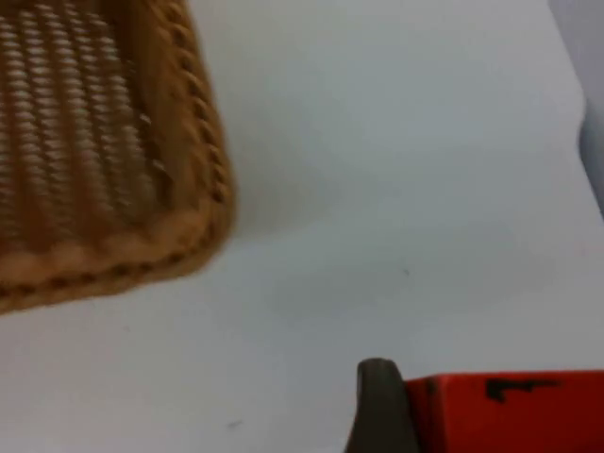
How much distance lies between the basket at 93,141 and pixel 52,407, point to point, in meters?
Close to 0.188 m.
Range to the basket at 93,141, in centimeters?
I'd estimate 42.2 cm.
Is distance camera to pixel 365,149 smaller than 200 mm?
no
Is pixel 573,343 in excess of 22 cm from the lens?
yes
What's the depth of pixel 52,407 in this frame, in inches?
It's about 15.4 in away.
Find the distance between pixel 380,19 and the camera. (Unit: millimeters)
I'd estimate 507 mm.
